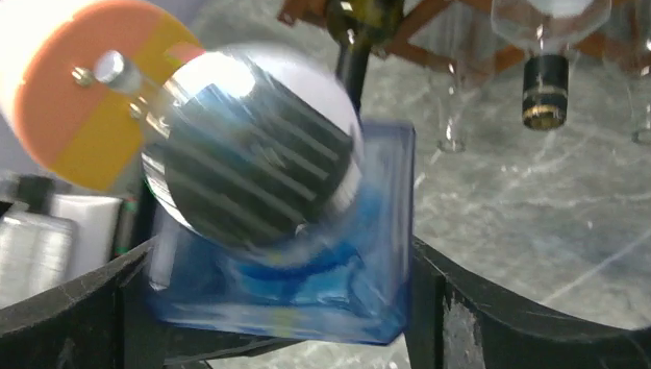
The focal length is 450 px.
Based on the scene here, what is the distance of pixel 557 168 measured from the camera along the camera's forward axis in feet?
1.480

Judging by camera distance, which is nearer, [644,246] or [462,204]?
[644,246]

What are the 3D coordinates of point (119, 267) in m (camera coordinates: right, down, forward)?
(-0.050, 0.020, 0.107)

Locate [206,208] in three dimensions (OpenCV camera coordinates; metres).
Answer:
(-0.024, 0.005, 0.089)

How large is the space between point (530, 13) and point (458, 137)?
12.3 cm

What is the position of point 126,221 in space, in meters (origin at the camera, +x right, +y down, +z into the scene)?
(-0.101, 0.019, 0.223)

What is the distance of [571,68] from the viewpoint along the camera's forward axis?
0.483 metres

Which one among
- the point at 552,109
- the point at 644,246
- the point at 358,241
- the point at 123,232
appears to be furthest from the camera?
the point at 644,246

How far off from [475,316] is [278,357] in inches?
17.74

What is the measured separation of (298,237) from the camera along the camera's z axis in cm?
9.6

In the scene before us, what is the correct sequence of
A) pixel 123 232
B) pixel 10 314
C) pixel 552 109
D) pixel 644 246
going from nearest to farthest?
pixel 10 314
pixel 123 232
pixel 552 109
pixel 644 246

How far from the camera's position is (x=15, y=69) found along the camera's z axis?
1.468ft

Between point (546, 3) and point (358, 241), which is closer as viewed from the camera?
point (358, 241)

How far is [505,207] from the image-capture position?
456 mm

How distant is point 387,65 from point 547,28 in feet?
0.825

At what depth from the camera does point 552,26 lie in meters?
0.338

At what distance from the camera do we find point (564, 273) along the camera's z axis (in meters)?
0.416

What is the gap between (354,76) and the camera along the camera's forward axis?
1.310 feet

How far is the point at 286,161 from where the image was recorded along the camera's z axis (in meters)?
0.090

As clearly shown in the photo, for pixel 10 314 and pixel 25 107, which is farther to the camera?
pixel 25 107

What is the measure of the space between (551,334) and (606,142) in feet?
1.477

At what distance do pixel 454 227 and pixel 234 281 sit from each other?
1.280 ft

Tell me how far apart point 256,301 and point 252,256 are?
19 millimetres
